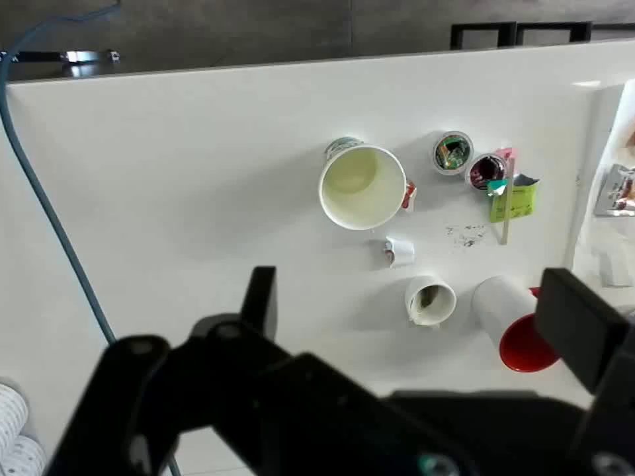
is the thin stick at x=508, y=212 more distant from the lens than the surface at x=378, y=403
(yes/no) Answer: Yes.
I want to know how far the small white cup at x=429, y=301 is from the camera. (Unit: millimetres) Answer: 654
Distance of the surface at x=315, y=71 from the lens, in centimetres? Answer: 53.9
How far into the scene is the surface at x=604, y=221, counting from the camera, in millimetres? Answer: 652
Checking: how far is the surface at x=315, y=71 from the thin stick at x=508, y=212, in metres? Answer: 0.298
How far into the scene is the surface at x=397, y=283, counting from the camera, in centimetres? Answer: 65.9
